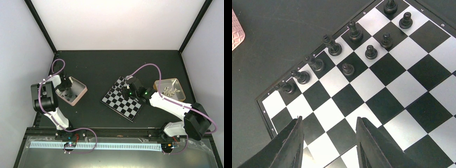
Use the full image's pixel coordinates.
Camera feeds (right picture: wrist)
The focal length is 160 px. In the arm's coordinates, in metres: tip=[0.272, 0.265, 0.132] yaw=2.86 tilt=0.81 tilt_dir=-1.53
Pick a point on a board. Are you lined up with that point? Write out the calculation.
Board: at (375, 91)
Where the gripper would land, going straight down: (357, 123)
Error right in the picture ~ 0.025 m
Error up in the picture ~ 0.037 m
Picture right, in the arm's axes = (cos(yaw), sin(yaw)) = (cos(2.86), sin(2.86)) = (-0.961, 0.278)
Picture up, in the arm's axes = (-sin(yaw), cos(yaw)) = (-0.278, -0.961)
Move = error right * picture right + error up * picture up = 0.025 * (-0.961, 0.278) + 0.037 * (-0.278, -0.961) = (-0.034, -0.029) m
Target = tip + move = (0.272, 0.265) + (-0.034, -0.029) = (0.238, 0.236) m
Distance to move = sqrt((-0.034)**2 + (-0.029)**2) = 0.045 m
Lined up (within 0.02 m)? 0.045 >= 0.02, so no
